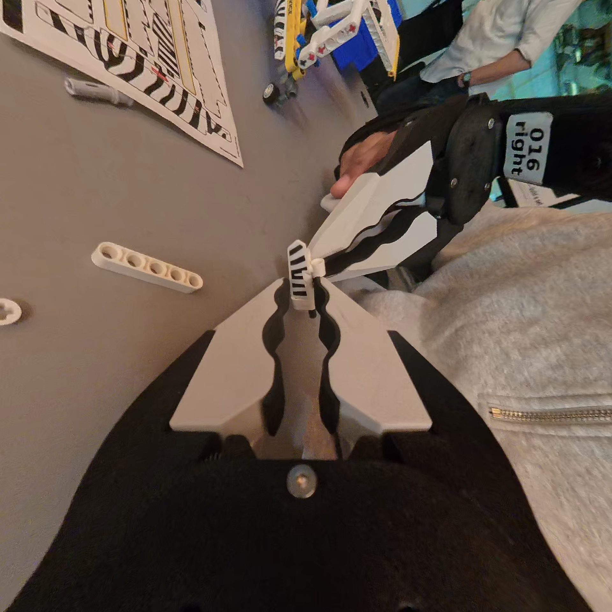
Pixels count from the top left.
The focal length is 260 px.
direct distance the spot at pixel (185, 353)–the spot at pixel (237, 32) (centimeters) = 27.4
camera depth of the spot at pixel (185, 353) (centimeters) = 8.5
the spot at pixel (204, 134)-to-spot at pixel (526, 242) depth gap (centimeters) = 11.2
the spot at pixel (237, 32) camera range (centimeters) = 21.3
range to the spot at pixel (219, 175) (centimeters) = 15.5
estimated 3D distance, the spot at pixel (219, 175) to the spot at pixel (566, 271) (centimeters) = 27.5
